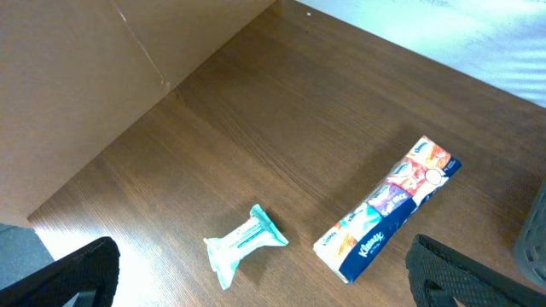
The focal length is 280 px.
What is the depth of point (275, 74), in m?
0.64
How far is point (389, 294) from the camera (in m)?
0.42
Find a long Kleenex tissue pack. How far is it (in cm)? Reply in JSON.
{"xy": [351, 243], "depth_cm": 40.4}
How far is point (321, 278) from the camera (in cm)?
44.0
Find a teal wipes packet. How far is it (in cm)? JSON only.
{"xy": [257, 234], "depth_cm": 43.7}
